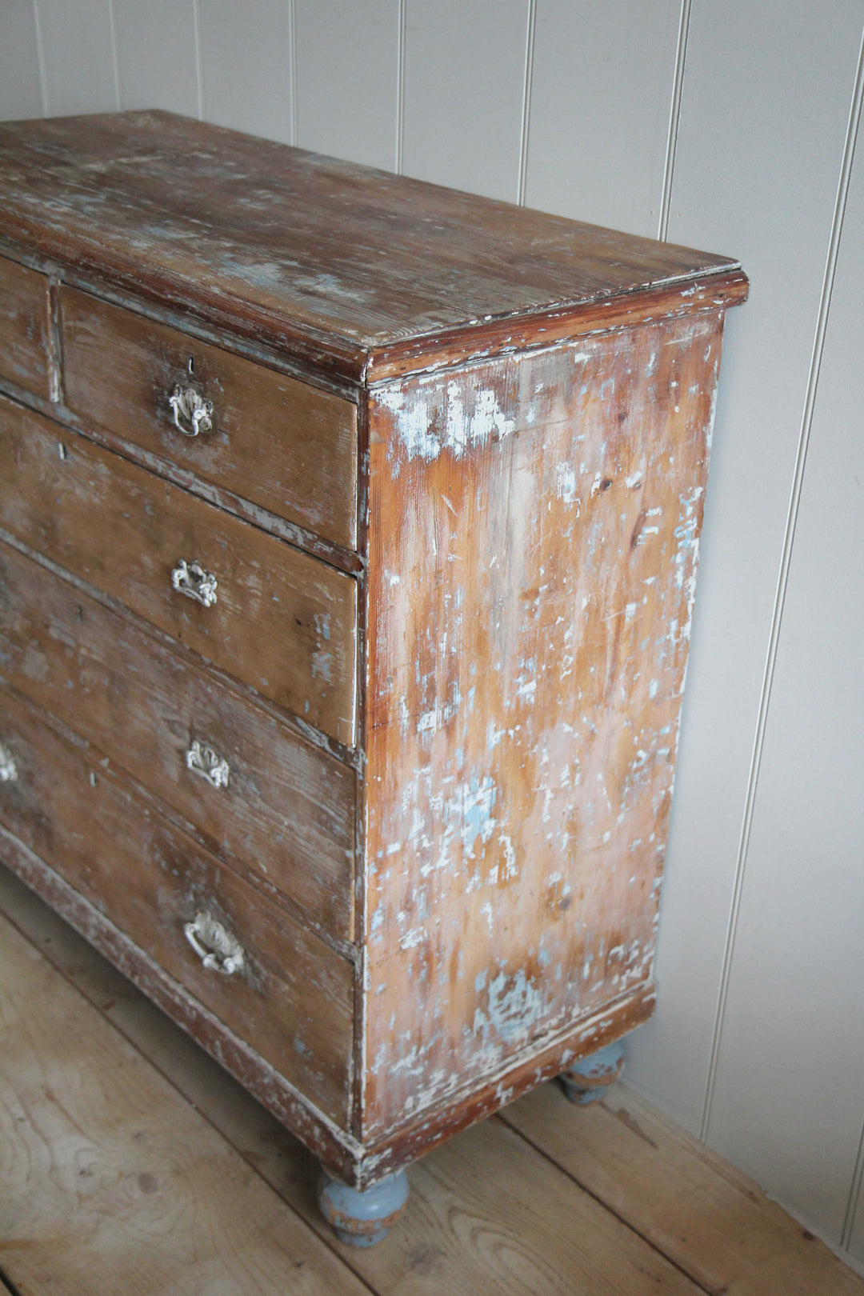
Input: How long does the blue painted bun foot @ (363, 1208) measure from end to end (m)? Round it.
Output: close to 0.09 meters
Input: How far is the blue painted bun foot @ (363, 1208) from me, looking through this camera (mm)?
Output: It's about 2138 millimeters away.
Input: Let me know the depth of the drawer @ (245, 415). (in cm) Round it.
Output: Close to 185 centimeters.
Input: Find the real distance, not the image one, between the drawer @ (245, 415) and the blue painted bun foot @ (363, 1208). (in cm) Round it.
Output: approx 85 centimeters
